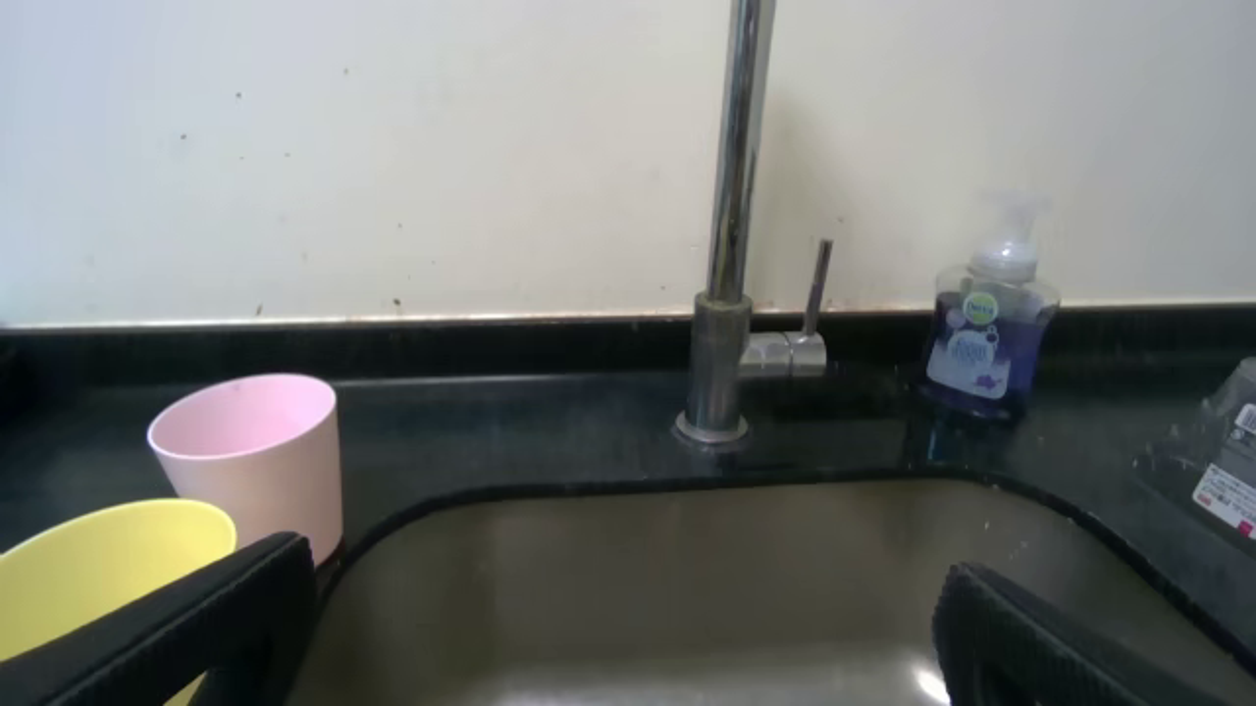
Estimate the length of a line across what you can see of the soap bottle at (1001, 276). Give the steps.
Physical size: about 16.0 cm
Edge pixels: (959, 408), (1029, 194)
Apparent size = sqrt((1029 - 959)^2 + (408 - 194)^2) = 225 px
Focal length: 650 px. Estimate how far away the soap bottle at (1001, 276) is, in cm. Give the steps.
Distance = focal length * physical size / apparent size = 650 * 16.0 / 225 = 46.2 cm
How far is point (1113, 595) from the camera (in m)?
0.36
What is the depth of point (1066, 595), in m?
0.39
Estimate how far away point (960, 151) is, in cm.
48.4
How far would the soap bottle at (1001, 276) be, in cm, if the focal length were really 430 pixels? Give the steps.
Distance = focal length * physical size / apparent size = 430 * 16.0 / 225 = 30.6 cm
